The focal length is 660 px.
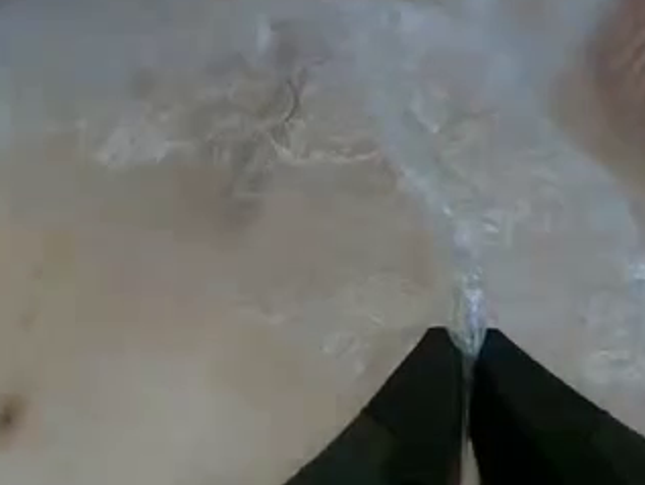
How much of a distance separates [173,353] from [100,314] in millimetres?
24

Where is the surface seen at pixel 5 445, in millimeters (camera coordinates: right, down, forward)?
(-81, 53, 182)

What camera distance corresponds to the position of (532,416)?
7.0cm

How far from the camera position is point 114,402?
0.615ft

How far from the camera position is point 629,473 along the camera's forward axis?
0.186 feet

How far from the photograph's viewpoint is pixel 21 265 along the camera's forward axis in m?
0.20

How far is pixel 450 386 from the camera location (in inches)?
3.13

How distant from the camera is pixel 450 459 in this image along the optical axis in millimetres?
63

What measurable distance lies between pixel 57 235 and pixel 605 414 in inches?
6.81

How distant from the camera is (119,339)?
0.636ft

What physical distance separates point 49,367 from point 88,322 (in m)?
0.01

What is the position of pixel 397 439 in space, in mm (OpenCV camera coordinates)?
(8, 20, 66)

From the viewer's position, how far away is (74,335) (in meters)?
0.19

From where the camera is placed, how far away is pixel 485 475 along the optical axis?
0.276 ft

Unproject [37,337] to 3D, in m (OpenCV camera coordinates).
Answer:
(-0.078, 0.026, 0.193)
